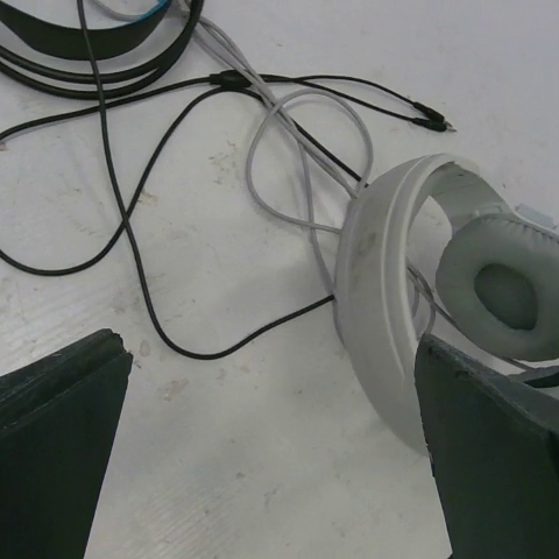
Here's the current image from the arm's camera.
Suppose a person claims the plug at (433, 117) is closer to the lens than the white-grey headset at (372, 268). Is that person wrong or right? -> Wrong
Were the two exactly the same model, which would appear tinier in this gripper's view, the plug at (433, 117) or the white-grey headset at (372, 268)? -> The plug
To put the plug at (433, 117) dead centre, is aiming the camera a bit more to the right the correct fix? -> Yes
